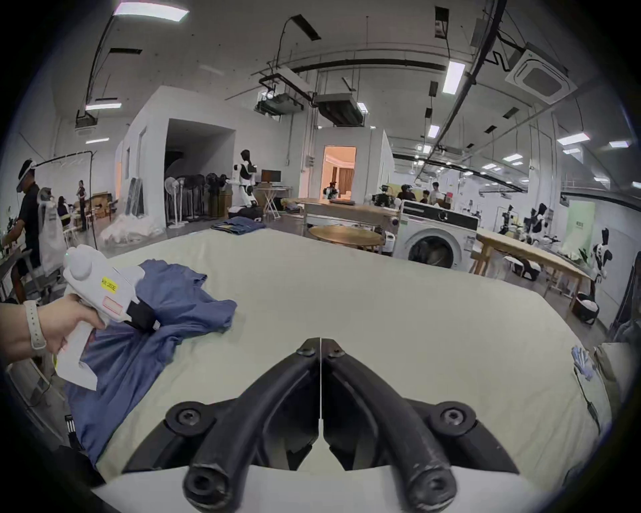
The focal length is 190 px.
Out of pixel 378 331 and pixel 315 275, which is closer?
pixel 378 331

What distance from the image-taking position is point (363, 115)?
205.00 inches

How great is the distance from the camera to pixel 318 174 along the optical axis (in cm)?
625.1

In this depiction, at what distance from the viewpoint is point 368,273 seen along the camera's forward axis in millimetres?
686

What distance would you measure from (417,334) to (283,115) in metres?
7.15

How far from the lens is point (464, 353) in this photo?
307mm

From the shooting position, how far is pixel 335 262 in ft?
2.50

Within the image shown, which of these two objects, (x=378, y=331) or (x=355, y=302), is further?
(x=355, y=302)

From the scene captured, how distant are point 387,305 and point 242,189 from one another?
12.429ft

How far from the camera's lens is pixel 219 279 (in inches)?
20.28

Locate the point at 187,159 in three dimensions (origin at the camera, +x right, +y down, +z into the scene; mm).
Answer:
(-4547, -3309, 4884)

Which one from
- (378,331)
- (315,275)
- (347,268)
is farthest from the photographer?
(347,268)

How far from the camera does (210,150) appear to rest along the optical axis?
4392 mm

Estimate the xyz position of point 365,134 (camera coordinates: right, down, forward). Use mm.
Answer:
(1462, -3991, 5265)

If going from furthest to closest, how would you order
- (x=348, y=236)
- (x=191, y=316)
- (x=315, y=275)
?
(x=348, y=236) → (x=315, y=275) → (x=191, y=316)

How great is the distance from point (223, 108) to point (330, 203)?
4.47 metres

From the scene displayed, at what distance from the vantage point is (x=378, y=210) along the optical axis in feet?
4.55

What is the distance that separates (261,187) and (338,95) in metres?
3.28

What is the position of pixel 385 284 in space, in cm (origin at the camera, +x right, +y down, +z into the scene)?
(21.9, 9.4, 61.4)

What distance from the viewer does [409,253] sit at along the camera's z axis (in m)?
1.29

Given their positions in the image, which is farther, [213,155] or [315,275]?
[213,155]

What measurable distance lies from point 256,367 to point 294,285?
0.29m

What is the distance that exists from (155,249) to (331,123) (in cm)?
694.5
